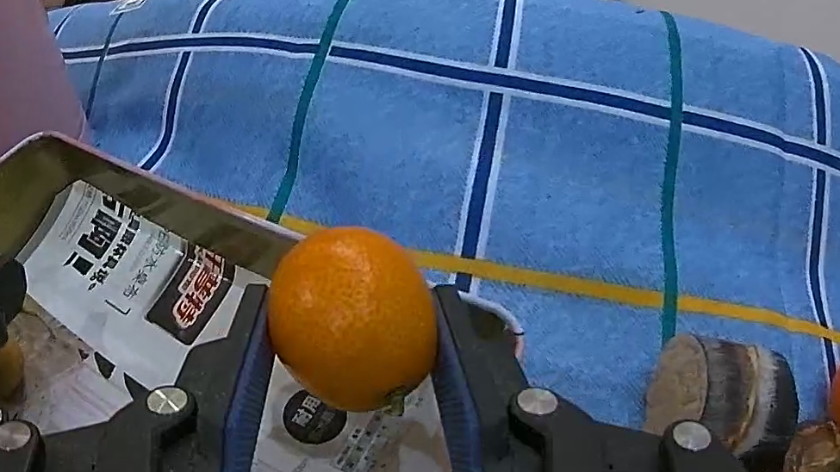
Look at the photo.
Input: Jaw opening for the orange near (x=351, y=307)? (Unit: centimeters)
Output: 3.3 cm
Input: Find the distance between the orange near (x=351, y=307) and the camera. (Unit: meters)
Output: 0.097 m
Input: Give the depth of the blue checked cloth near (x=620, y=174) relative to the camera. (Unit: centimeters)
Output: 18.9 cm
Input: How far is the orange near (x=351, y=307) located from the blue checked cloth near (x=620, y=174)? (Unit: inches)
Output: 5.6 in
